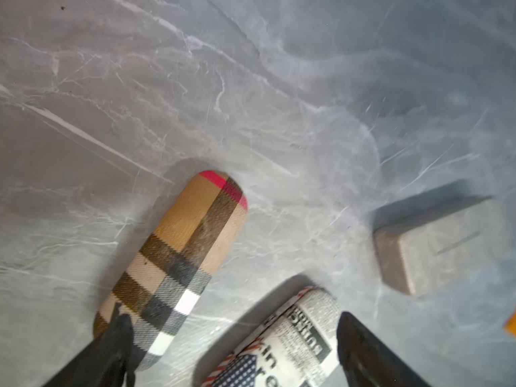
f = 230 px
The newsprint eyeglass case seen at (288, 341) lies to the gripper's right.
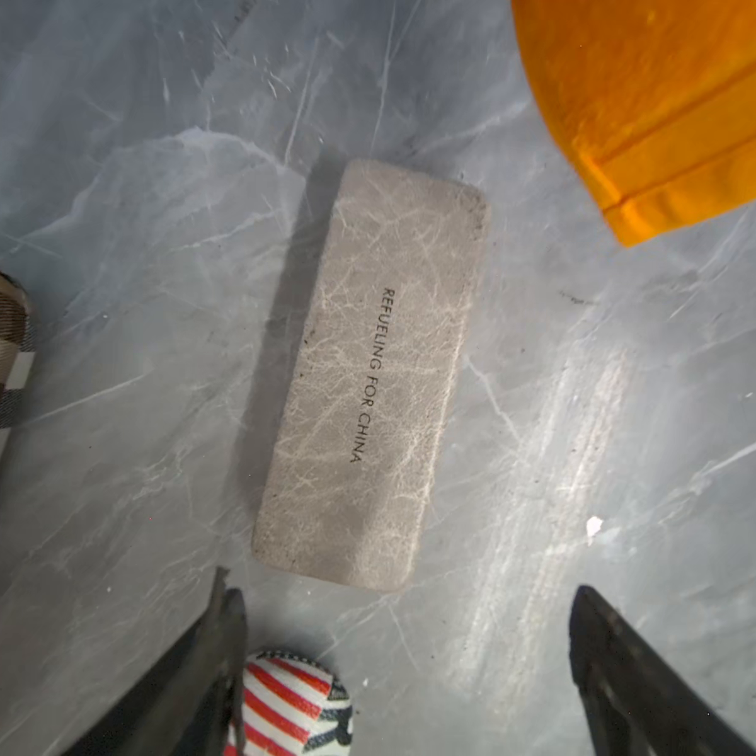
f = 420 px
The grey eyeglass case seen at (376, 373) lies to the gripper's left.
